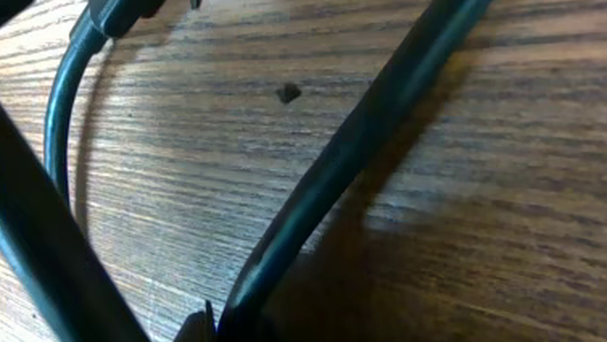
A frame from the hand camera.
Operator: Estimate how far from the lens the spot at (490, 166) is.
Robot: 2.8 inches
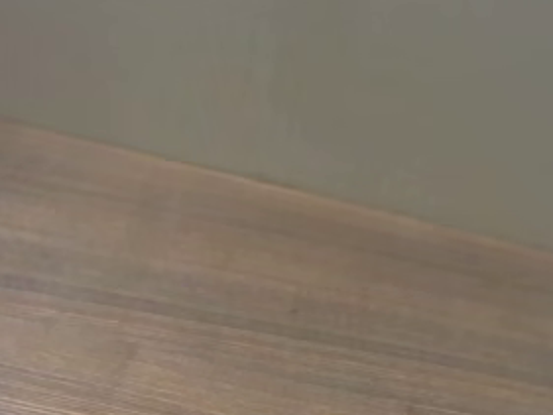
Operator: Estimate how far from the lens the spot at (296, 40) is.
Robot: 22.7 inches
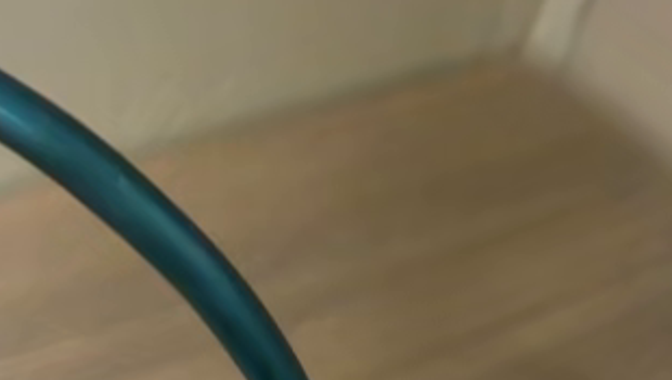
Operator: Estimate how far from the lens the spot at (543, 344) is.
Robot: 11.9 inches
